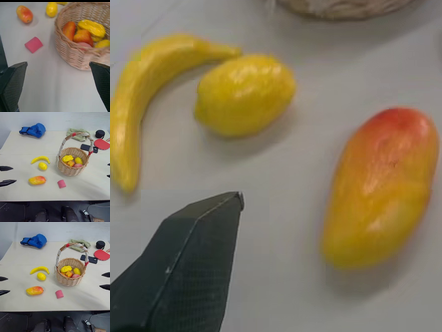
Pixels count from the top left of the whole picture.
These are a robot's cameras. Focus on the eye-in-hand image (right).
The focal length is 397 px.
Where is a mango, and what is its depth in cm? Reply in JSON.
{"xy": [381, 184], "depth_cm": 21.5}
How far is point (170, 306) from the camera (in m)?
0.06
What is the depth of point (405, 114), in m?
0.24
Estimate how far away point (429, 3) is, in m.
0.34
